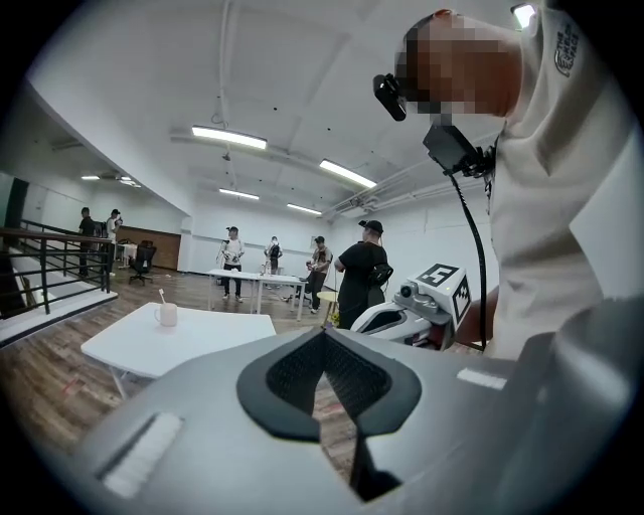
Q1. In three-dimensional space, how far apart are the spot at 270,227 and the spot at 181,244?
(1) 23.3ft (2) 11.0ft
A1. 2

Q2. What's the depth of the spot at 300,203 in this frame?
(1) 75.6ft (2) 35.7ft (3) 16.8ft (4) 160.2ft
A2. 3

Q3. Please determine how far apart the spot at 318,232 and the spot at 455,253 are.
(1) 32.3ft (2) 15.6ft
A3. 2

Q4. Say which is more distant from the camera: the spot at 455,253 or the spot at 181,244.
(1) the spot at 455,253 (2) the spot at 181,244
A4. 2

